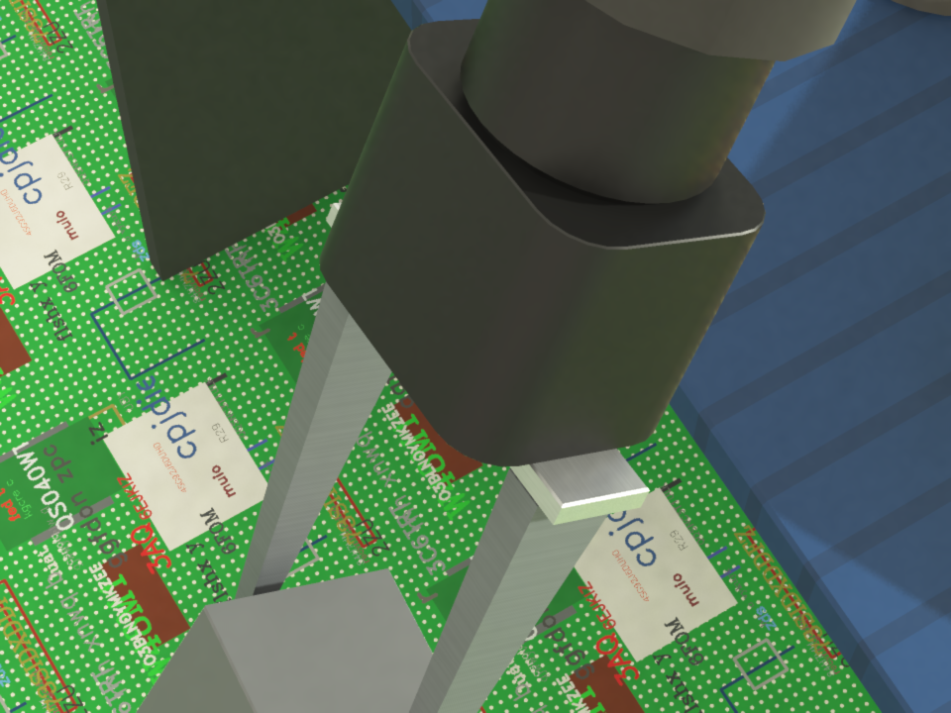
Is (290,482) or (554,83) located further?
(290,482)

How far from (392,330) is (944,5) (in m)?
0.642

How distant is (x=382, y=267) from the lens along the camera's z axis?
22.62 inches

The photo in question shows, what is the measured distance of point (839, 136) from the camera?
1.149 m

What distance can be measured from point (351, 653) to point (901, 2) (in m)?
0.593

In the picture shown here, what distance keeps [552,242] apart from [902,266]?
614mm

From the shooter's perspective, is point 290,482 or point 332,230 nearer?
point 332,230

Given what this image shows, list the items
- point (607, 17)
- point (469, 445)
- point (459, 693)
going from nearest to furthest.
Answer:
point (607, 17)
point (469, 445)
point (459, 693)

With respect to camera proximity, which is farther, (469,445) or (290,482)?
(290,482)

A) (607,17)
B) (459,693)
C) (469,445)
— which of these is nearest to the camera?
(607,17)

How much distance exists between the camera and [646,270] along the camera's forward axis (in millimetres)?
542

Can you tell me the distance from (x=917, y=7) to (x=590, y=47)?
2.216 ft

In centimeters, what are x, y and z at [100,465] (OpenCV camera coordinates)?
(-28.2, 8.2, 207.7)

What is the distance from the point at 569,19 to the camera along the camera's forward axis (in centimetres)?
52.0

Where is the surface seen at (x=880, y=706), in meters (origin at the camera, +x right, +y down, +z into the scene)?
(0.157, 0.136, 1.074)

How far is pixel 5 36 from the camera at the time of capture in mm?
2229

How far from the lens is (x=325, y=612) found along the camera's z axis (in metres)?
0.667

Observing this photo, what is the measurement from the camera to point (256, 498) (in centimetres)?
206.8

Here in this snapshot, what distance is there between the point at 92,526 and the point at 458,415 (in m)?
1.526

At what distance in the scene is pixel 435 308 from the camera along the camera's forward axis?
56.2 cm

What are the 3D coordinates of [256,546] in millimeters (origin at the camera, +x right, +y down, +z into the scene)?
(-53, 46, 672)

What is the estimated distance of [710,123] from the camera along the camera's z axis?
53.3 centimetres

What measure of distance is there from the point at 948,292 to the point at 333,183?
109.1 centimetres
